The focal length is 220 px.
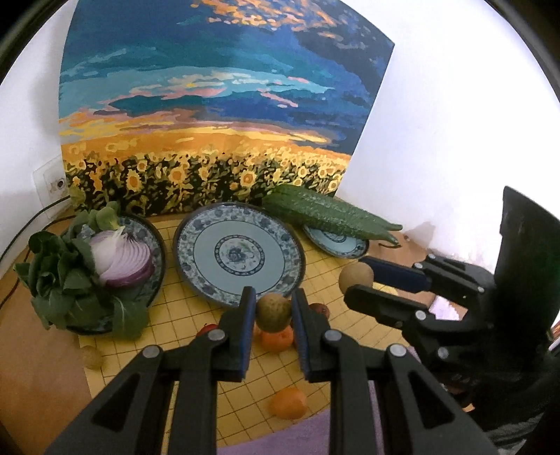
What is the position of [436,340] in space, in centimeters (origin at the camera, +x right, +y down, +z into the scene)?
(8.8, 5.4, 7.9)

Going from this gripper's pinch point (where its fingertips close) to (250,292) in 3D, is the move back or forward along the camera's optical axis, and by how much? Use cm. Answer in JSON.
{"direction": "back", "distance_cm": 1.9}

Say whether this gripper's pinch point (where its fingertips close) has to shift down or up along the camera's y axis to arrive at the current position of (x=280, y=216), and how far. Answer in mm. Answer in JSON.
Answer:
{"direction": "up", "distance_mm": 68}

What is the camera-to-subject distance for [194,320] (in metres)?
0.21

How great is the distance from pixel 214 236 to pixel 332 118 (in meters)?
0.27

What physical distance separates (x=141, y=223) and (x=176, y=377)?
24.0 centimetres

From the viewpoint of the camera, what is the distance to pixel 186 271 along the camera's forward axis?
0.23 metres

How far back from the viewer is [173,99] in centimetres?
19.2

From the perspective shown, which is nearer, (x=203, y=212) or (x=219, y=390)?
(x=219, y=390)

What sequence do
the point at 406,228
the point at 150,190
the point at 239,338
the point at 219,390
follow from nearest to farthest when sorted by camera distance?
the point at 239,338 < the point at 219,390 < the point at 150,190 < the point at 406,228

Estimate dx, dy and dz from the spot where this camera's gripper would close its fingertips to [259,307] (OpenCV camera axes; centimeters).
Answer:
(-0.6, 0.3, -1.6)

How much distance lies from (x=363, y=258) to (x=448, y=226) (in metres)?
0.49

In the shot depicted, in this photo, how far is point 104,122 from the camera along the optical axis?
0.16 m

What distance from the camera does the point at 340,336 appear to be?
75 mm

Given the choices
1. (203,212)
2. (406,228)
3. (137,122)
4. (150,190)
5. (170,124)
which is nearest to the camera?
(137,122)

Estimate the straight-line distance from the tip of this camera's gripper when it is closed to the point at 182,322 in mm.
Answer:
130

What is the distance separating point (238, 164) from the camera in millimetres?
301

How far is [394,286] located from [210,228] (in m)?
0.24

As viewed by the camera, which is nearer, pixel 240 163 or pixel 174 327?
pixel 174 327

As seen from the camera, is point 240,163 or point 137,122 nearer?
point 137,122

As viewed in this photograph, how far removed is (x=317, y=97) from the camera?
0.884ft

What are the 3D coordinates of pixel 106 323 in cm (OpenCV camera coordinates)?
(-16.7, 8.7, 15.9)

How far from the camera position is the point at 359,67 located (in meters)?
0.25

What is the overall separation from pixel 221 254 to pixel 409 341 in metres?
0.23

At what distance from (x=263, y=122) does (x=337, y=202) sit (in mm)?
191

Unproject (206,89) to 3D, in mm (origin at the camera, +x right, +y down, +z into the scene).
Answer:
(-76, -177, 202)

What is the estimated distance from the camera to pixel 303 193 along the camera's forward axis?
35.0cm
